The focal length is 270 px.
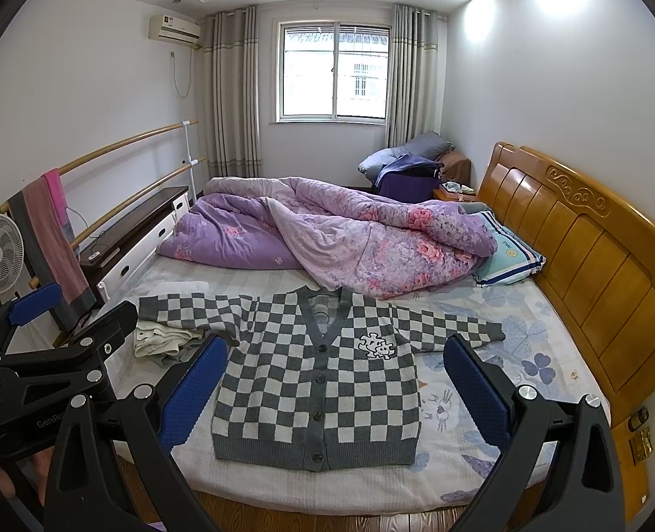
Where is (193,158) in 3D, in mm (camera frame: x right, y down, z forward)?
(-1735, -1375, 2968)

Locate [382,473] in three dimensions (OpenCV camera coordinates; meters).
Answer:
(0.127, 0.500, 0.496)

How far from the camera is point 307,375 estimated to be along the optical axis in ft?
2.434

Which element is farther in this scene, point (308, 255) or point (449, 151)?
point (449, 151)

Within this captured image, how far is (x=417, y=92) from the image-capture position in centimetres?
261.1

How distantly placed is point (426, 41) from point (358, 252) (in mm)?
3039

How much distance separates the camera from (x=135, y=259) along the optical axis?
5.882ft

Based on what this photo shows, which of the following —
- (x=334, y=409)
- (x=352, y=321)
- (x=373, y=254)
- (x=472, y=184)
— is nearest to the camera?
(x=334, y=409)

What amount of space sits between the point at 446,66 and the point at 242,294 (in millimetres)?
3437

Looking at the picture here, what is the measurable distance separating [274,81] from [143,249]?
2494mm

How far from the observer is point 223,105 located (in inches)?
111.64

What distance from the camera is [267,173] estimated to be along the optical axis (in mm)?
3382

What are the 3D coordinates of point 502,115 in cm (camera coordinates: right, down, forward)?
(134.6, -116.4, 151.9)

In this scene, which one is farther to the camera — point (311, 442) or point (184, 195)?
point (184, 195)

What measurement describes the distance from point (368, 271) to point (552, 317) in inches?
34.59

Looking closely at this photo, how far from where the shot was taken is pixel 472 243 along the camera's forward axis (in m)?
1.017

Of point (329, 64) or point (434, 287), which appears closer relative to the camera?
point (434, 287)

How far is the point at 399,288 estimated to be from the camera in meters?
1.026

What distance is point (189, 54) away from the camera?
7.492 feet

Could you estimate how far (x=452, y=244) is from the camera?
1.049 metres

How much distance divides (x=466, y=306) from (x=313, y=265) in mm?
662

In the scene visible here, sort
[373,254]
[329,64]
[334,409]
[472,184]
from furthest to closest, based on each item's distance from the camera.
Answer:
[329,64] → [472,184] → [373,254] → [334,409]

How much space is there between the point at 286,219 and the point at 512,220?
50.88 inches
